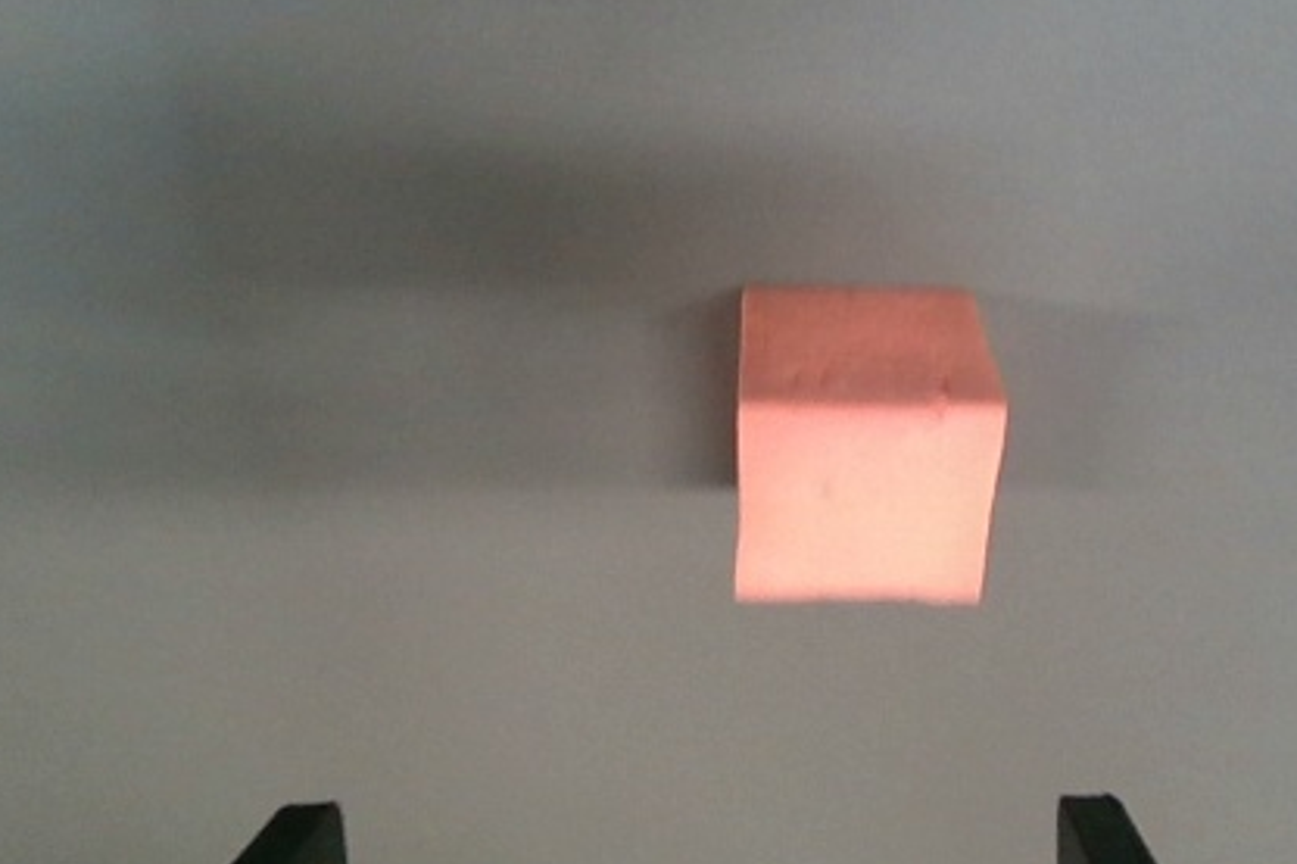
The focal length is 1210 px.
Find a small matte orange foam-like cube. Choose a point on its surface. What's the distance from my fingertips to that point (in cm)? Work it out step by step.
Where the fingertips would meet: pixel (704, 818), depth ~ 16.4 cm
Small matte orange foam-like cube: pixel (871, 403), depth ~ 27.9 cm
Forward = object depth - fingertip depth = 27.9 - 16.4 = 11.5 cm
Right of the fingertips ~ 3.1 cm
Down from the fingertips ~ -5.4 cm
Straight-line distance = sqrt(forward**2 + right**2 + down**2) = sqrt(11.5**2 + 3.1**2 + (-5.4)**2) = 13.1 cm
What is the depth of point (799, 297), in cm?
32.4
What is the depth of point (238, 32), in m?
0.288
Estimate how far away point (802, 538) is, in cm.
29.7
